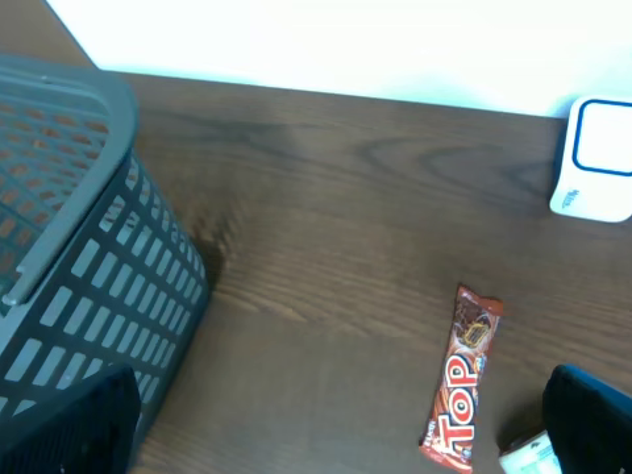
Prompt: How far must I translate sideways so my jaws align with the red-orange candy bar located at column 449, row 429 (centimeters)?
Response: 10.9 cm to the right

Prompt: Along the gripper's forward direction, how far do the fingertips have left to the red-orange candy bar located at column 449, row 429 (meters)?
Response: 0.219 m

